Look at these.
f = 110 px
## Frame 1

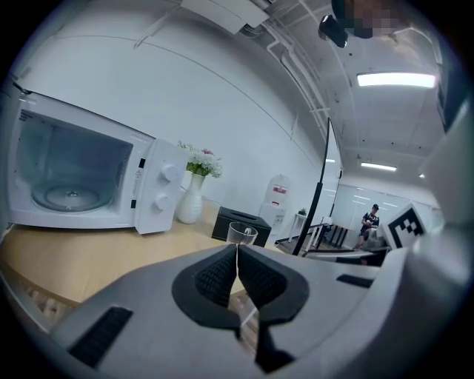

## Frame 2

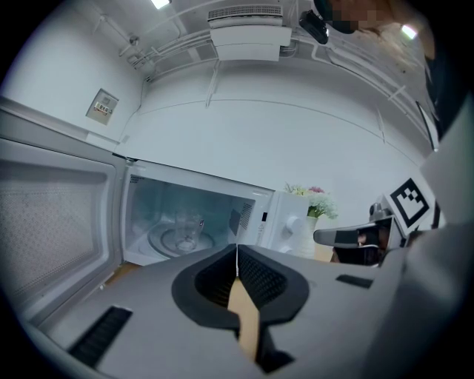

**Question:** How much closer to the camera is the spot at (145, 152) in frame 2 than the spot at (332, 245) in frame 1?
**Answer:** 140.1 centimeters.

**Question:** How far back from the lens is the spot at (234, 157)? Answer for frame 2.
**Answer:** 114.8 centimeters.

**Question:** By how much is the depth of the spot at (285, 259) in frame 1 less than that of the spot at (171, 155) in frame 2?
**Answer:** 124.2 centimeters.

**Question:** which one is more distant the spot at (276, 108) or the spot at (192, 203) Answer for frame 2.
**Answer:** The spot at (276, 108).

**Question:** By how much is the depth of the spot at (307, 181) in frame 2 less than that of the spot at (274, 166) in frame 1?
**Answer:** 76.3 centimeters.

